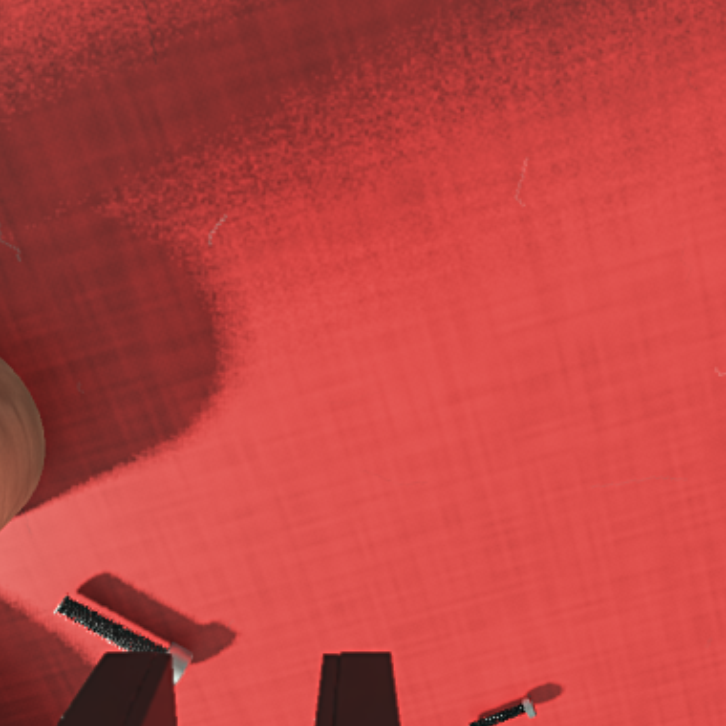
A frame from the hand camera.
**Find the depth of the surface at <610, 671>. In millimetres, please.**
217 millimetres

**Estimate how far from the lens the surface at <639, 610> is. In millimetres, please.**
212 millimetres

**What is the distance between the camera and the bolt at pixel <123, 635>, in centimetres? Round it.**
21 centimetres

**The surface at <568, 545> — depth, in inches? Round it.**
8 inches

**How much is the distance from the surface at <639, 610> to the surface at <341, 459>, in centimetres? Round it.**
8 centimetres

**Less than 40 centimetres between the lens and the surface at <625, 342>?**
yep

